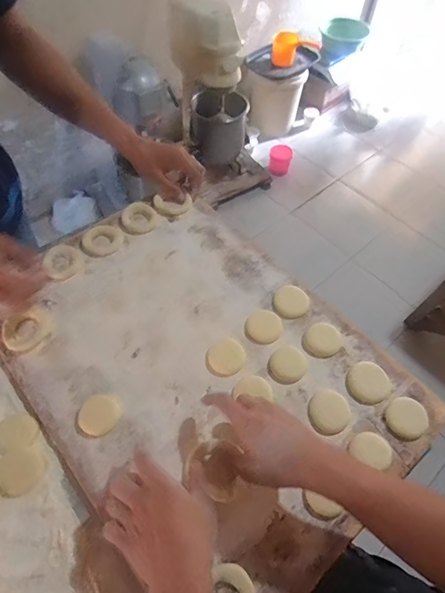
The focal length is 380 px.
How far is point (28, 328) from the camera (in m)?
0.550
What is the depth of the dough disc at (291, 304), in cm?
58.4
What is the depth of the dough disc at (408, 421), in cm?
48.9
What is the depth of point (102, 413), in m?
0.486
